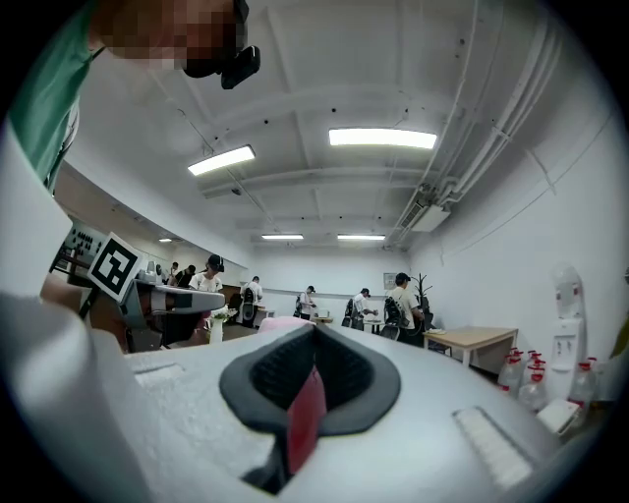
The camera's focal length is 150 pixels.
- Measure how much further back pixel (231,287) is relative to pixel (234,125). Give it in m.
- 3.48 m.
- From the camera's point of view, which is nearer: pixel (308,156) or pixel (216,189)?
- Pixel (308,156).
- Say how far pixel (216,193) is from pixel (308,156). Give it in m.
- 2.62 m.
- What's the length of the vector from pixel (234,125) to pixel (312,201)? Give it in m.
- 2.41 m.
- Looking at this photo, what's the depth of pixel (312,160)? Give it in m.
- 2.69 m.
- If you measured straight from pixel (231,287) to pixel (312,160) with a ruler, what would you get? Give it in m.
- 5.42 m.
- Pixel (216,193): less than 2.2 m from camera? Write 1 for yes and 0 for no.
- 0
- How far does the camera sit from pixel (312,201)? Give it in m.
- 3.73 m.
